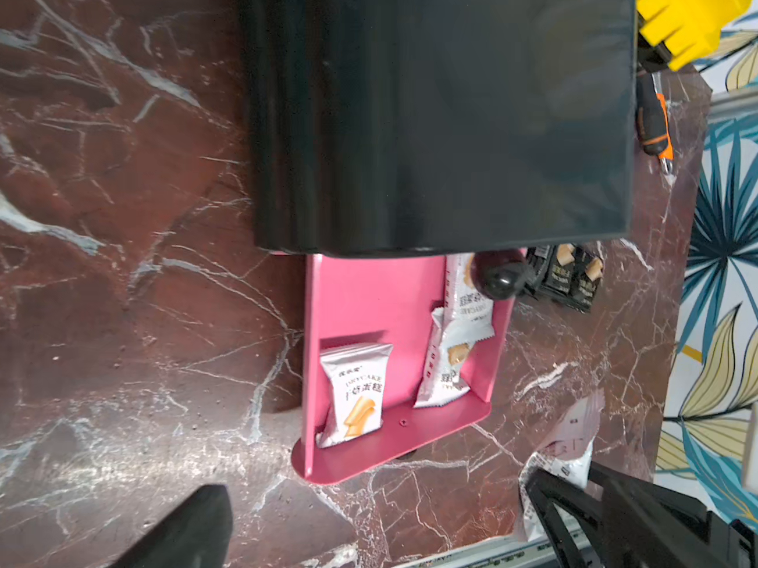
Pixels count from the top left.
L/R offset to the black cookie packets near (568,277) ... right by 190 millimeters
lateral gap to the drawer near (370,306) ... left by 30 millimeters
gripper advance to level with the black cookie packets near (568,277) ... 365 millimeters
TCP to the drawer near (370,306) along tool axis ... 179 millimeters
